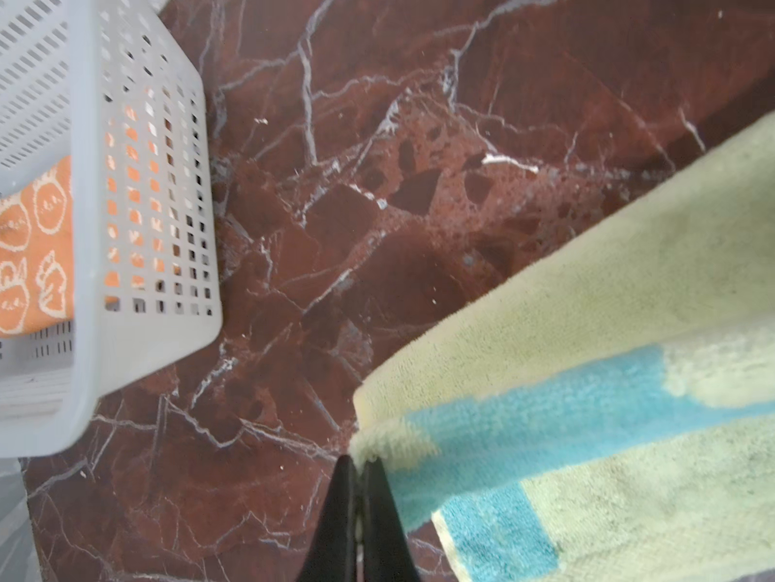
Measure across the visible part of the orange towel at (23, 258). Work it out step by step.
Physical size ~ 12.4 cm
Edges: (19, 192), (28, 333)
Apparent size = sqrt((28 - 19)**2 + (333 - 192)**2) = 141 px
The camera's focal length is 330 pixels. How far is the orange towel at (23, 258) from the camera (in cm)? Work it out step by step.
Distance from the camera = focal length * physical size / apparent size = 330 * 12.4 / 141 = 29.0 cm
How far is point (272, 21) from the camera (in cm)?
23.3
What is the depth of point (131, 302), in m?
0.153
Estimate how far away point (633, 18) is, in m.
0.150
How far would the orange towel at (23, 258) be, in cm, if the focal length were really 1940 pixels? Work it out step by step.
Distance from the camera = focal length * physical size / apparent size = 1940 * 12.4 / 141 = 170.6 cm
